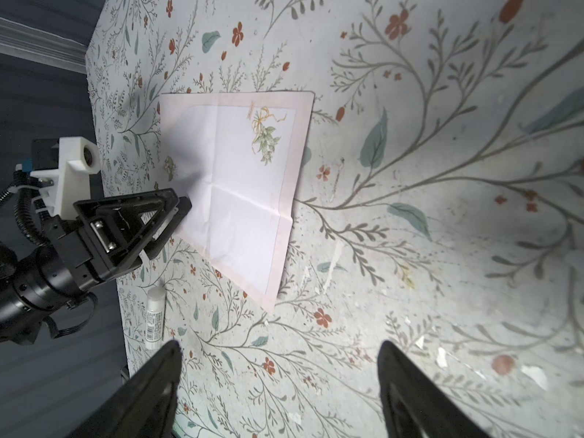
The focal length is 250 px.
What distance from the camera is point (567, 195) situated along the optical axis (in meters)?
0.105

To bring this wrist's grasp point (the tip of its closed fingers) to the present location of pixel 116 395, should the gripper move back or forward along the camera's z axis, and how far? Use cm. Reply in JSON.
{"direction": "back", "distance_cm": 2.9}

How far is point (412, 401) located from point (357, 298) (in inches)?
3.85

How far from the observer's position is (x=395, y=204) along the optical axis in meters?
0.147

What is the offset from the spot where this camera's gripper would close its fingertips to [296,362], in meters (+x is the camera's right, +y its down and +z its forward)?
(0.009, 0.067, 0.118)

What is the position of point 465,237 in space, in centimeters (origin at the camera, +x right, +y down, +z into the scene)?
(8.7, 0.9, 12.8)

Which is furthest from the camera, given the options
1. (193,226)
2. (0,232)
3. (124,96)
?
(0,232)

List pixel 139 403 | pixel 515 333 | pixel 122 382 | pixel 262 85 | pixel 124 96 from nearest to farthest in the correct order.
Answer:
pixel 139 403 → pixel 515 333 → pixel 262 85 → pixel 124 96 → pixel 122 382

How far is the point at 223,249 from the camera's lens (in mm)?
262

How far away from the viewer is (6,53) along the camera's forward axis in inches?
18.85

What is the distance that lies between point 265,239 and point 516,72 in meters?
0.182

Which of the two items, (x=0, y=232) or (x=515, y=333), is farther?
(x=0, y=232)

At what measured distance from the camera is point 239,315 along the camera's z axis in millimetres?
257

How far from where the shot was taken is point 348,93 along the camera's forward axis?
15.7 centimetres

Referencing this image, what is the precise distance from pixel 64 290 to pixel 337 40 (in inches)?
11.84

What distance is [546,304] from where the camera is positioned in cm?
11.3

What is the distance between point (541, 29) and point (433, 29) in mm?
41

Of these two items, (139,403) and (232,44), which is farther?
(232,44)

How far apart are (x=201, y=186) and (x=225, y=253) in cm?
7.8

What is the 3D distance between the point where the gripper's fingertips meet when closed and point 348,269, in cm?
9.0

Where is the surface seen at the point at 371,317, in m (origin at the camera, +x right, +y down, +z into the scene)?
(0.052, 0.060, 0.165)

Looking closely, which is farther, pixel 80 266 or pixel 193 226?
pixel 193 226

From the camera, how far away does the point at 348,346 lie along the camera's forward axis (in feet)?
0.586

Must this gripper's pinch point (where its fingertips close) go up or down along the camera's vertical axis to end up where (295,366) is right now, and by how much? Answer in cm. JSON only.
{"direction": "down", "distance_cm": 7.0}

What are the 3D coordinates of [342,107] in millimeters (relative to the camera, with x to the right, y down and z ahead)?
(32, -68, 161)

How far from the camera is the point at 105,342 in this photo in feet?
1.917

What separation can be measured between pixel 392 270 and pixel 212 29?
0.261 meters
